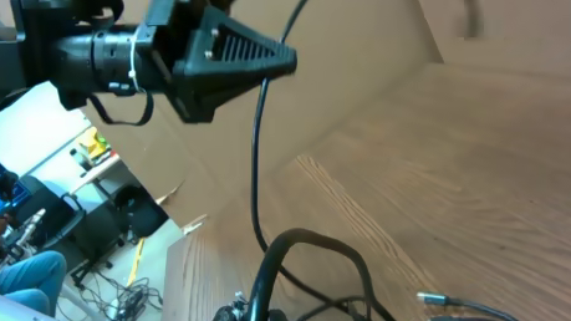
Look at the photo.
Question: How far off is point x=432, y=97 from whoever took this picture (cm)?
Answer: From the look of it, point x=432, y=97 is 86.6 cm from the camera.

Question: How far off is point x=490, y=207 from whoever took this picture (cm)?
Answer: From the look of it, point x=490, y=207 is 52.8 cm from the camera.

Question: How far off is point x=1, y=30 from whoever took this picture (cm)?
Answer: From the look of it, point x=1, y=30 is 30.6 cm from the camera.

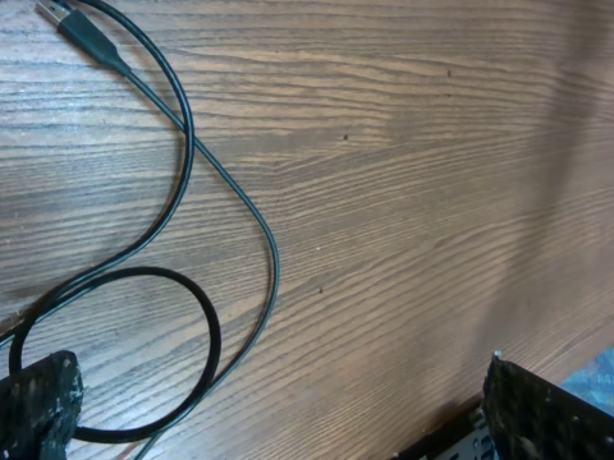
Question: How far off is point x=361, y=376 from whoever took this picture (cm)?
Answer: From the look of it, point x=361, y=376 is 36.4 cm from the camera.

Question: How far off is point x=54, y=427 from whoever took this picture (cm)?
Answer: From the look of it, point x=54, y=427 is 8.3 cm from the camera.

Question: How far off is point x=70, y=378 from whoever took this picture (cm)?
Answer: From the look of it, point x=70, y=378 is 8.9 cm from the camera.

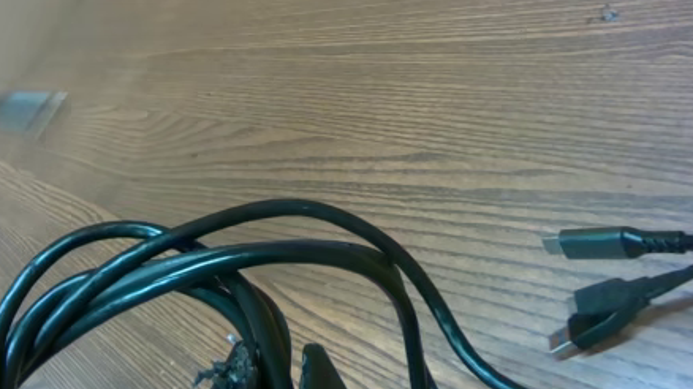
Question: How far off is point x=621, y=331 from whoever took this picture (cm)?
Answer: From the look of it, point x=621, y=331 is 24.9 cm from the camera.

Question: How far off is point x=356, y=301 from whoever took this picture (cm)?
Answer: From the look of it, point x=356, y=301 is 32.3 cm from the camera.

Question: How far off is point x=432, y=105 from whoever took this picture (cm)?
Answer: From the look of it, point x=432, y=105 is 36.8 cm from the camera.

